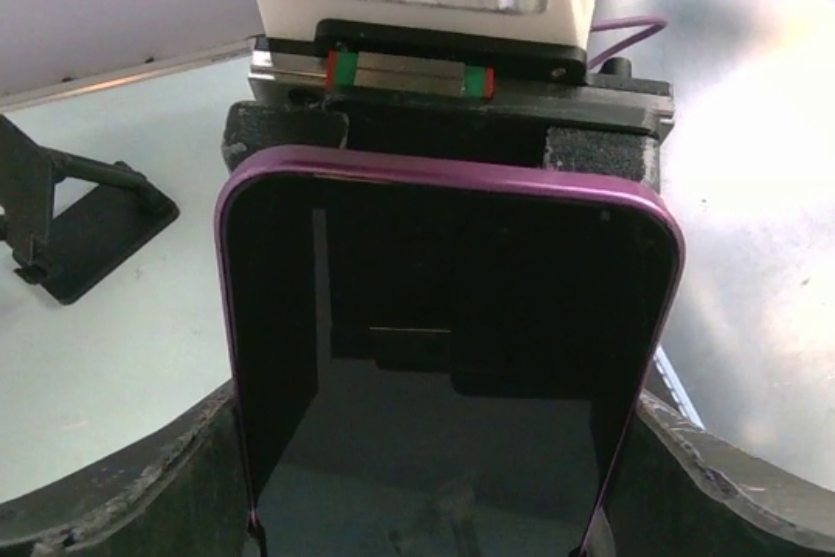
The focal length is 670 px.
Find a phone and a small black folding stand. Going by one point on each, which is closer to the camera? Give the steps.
Phone: pixel (453, 399), depth ≈ 11.5 cm
Small black folding stand: pixel (73, 221), depth ≈ 52.4 cm
Comparison: 11.5 < 52.4
Closer to the camera: phone
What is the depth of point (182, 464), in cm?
9.4
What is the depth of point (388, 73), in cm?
12.0
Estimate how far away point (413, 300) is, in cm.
10.4
